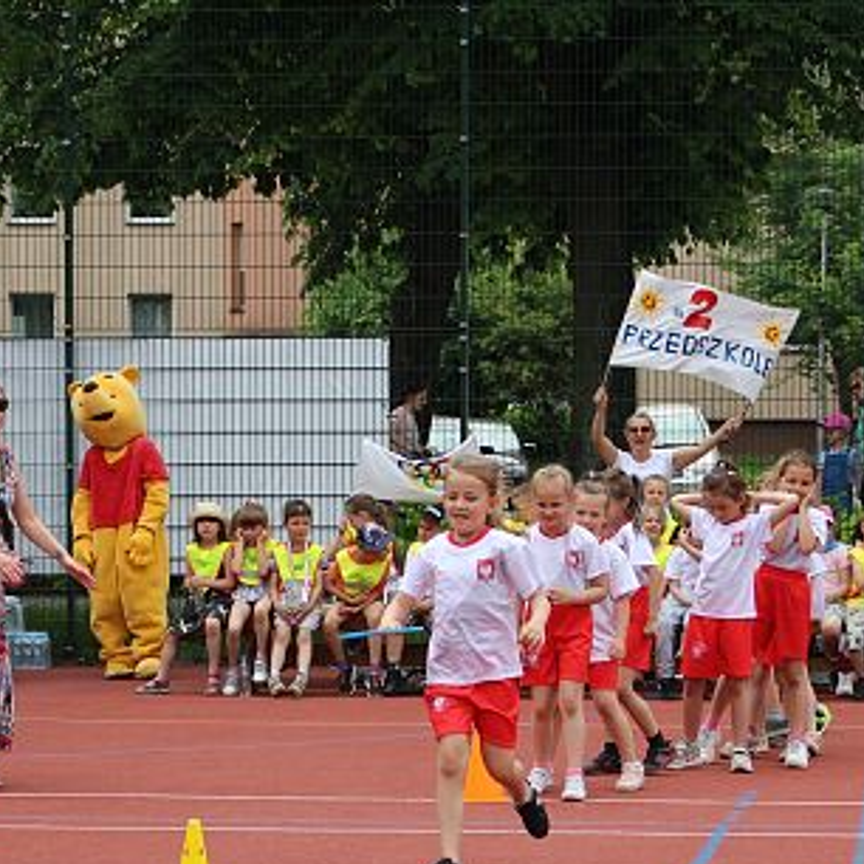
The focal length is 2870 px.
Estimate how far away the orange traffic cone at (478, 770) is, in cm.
1451.6
